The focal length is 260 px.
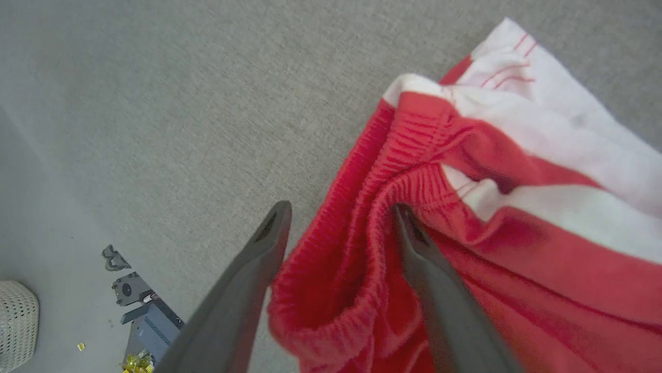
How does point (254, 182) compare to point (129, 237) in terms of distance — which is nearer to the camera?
point (254, 182)

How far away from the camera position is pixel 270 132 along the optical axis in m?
0.138

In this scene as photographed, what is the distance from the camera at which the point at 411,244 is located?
8.7 cm

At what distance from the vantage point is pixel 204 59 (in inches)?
5.82

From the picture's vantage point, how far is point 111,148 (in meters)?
0.179

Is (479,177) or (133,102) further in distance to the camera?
(133,102)

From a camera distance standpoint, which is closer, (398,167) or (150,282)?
(398,167)

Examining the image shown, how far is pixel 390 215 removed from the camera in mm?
105

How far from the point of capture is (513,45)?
0.324 feet

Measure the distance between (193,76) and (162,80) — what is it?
0.085 ft

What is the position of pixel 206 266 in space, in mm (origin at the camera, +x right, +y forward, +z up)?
(-79, 161, -51)

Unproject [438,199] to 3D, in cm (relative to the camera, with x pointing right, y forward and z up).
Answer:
(4.1, 9.7, -0.6)

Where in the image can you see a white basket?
[15,321]

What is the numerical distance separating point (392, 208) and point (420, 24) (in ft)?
0.280

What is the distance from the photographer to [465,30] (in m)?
0.112

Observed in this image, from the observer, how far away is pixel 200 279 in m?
0.164

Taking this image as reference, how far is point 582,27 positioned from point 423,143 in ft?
0.281

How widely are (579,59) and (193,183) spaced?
20.2 centimetres
